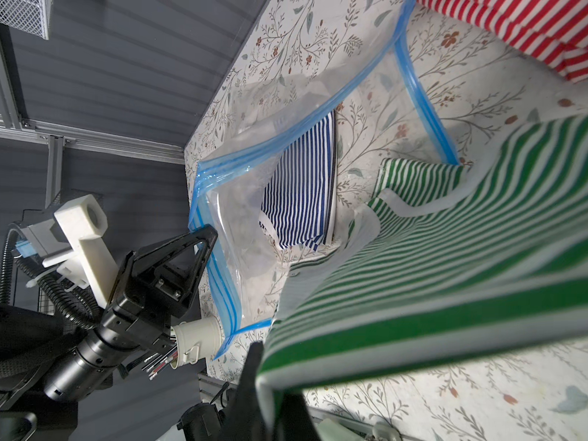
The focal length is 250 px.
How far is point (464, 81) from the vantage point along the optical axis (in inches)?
10.21

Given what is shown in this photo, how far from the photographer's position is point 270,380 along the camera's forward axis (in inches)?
2.65

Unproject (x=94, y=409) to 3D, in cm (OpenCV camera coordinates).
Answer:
(-49.4, 43.6, 57.4)

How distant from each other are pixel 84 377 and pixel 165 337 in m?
0.081

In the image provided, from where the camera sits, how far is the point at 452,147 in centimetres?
26.5

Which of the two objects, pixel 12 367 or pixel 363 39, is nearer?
pixel 12 367

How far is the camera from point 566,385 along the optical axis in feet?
0.708

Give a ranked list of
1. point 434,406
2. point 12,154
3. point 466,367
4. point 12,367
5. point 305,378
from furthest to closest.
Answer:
point 12,154
point 434,406
point 466,367
point 12,367
point 305,378

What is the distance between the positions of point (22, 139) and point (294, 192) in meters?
0.798

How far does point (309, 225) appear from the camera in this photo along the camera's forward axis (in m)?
0.394

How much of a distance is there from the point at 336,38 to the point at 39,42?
0.618 m

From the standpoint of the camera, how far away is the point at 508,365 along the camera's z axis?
9.44 inches

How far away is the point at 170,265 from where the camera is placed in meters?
0.235

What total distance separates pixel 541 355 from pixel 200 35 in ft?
2.432

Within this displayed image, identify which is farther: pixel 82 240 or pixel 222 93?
pixel 222 93

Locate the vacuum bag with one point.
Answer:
[232,206]

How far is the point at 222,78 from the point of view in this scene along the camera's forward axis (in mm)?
671

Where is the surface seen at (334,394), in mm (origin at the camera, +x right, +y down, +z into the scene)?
(59, 243, 381)
